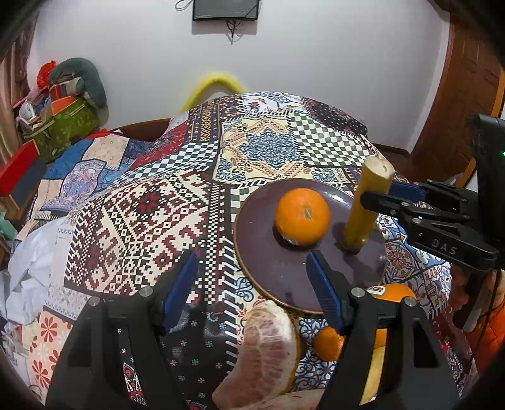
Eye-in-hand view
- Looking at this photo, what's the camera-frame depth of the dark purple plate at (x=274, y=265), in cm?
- 19.3 centimeters.
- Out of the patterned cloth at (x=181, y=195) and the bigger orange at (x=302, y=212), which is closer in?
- The bigger orange.
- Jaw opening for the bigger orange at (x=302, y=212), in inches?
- 2.4 inches.
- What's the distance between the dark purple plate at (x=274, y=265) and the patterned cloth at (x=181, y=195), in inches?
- 5.9 inches.
